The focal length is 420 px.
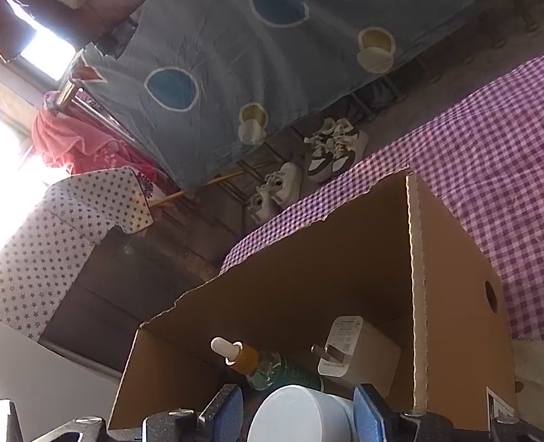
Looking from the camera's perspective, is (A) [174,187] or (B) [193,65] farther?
(A) [174,187]

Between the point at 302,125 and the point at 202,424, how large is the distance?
1.555 meters

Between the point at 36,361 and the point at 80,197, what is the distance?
535 mm

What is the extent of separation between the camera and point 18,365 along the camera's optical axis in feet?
2.785

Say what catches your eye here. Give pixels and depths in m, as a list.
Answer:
- blue dotted sheet (303, 9): 1.259 m
- box (450, 281): 0.170 m

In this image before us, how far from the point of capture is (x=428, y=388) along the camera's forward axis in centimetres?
12.3

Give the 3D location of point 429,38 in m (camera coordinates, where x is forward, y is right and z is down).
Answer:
(1.246, 0.501, -0.626)

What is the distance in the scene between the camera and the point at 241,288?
0.971 ft

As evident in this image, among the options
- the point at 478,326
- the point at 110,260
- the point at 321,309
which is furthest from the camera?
the point at 110,260

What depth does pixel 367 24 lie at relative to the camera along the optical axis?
1.256 metres

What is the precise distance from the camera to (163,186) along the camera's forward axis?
1893 millimetres

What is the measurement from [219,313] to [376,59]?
125.7cm

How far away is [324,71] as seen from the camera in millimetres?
1408

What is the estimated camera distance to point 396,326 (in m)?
0.281

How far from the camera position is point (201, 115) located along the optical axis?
1.612m

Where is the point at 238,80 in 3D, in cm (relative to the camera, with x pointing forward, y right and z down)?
(148.4, -12.4, -51.7)

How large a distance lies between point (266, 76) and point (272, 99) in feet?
0.322

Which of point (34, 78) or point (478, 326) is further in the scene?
point (34, 78)
